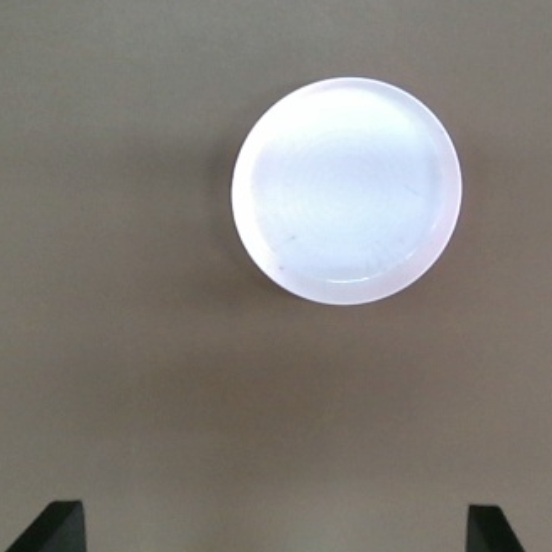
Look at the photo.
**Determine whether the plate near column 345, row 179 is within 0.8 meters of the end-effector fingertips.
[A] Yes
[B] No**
[A] Yes

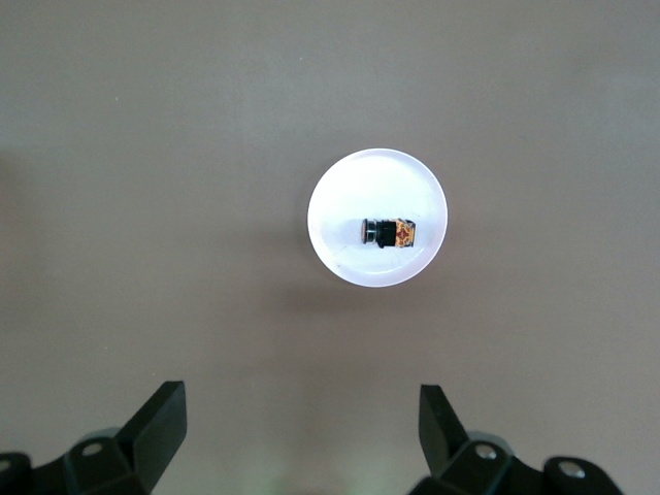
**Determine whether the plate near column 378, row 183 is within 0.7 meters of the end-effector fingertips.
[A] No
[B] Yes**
[B] Yes

